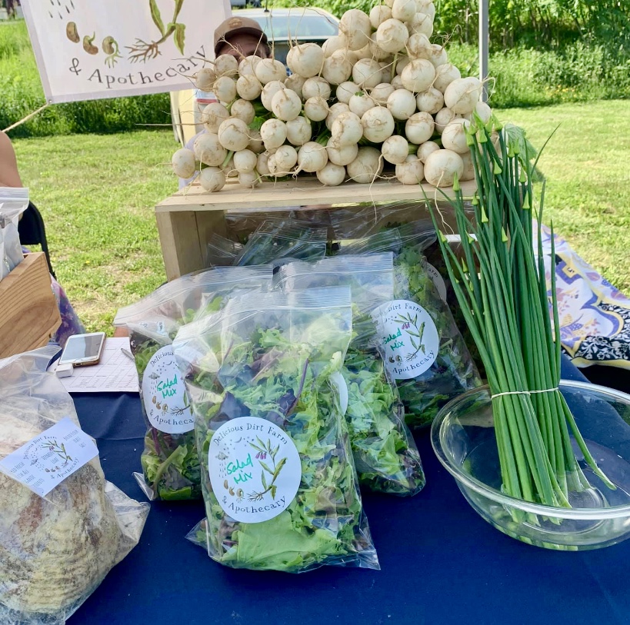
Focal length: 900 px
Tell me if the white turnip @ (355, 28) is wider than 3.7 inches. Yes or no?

no

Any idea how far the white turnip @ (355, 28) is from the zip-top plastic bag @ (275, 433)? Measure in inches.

roughly 21.8 inches

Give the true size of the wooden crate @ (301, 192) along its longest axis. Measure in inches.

roughly 16.6 inches

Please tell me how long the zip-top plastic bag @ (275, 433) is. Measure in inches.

roughly 11.7 inches

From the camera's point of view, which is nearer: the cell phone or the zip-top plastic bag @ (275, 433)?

the zip-top plastic bag

